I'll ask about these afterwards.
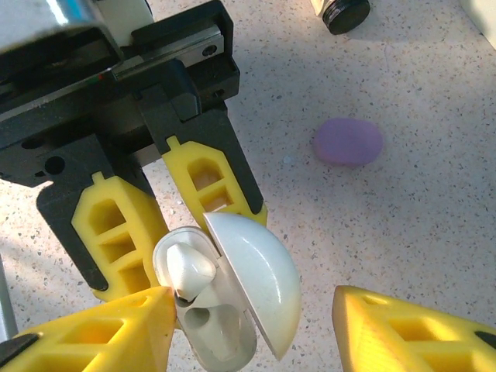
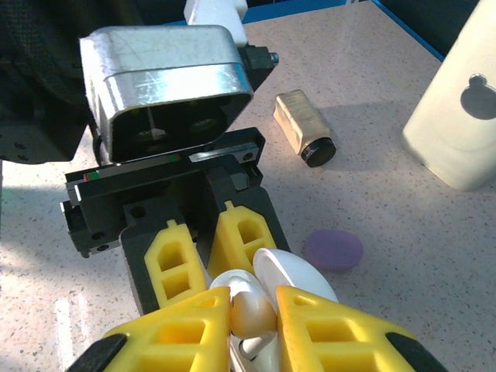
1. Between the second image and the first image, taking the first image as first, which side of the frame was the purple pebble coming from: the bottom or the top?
the top
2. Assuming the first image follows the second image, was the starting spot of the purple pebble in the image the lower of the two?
yes
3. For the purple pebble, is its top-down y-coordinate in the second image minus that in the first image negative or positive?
positive
